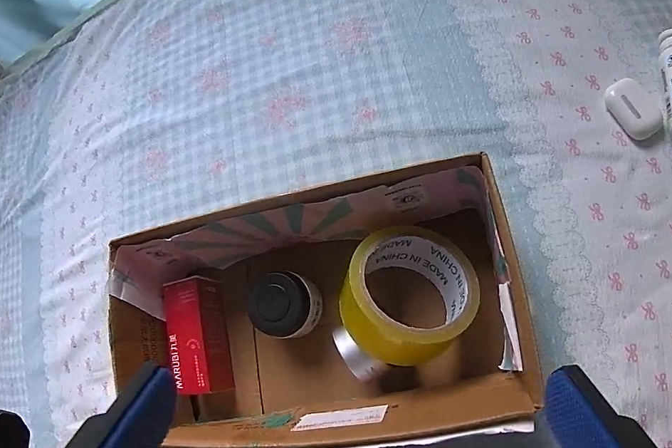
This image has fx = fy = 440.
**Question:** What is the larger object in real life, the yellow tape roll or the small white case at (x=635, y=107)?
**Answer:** the yellow tape roll

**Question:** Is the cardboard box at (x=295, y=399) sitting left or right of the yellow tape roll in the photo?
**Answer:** left

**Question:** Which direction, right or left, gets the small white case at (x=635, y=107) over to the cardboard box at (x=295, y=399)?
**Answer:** left

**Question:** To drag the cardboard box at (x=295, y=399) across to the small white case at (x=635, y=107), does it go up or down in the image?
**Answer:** up

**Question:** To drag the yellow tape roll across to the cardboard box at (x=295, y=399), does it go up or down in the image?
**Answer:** down

